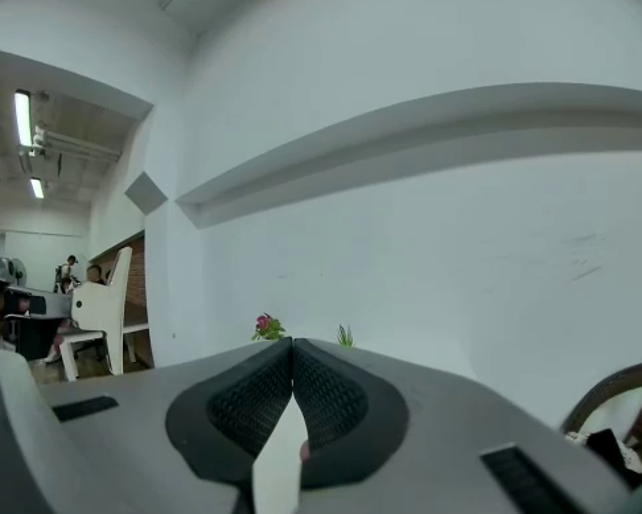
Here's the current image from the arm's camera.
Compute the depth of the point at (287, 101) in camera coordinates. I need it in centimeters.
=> 58.2 cm
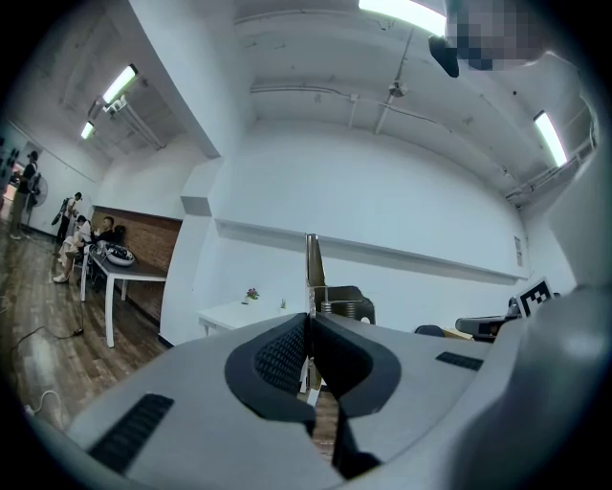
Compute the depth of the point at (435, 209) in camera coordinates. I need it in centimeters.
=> 133.3 cm
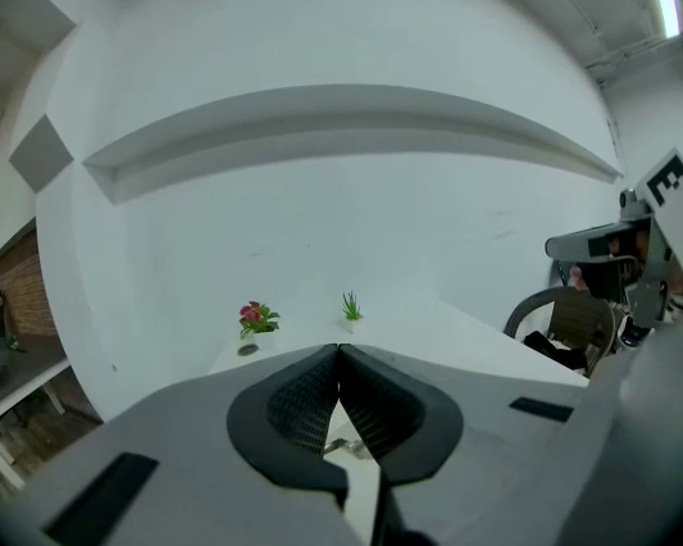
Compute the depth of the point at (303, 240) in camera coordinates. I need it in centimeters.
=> 62.9 cm
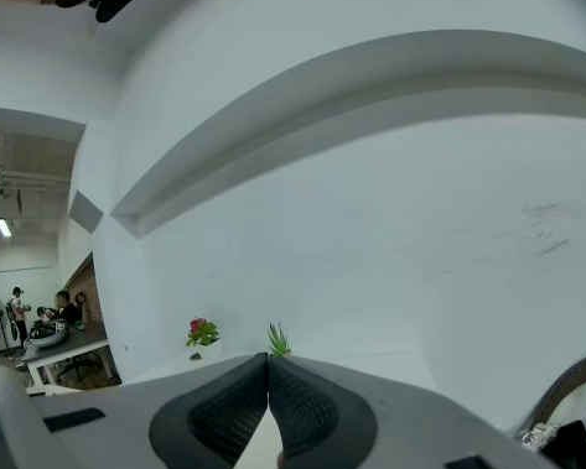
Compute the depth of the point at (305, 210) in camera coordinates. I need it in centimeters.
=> 53.0 cm
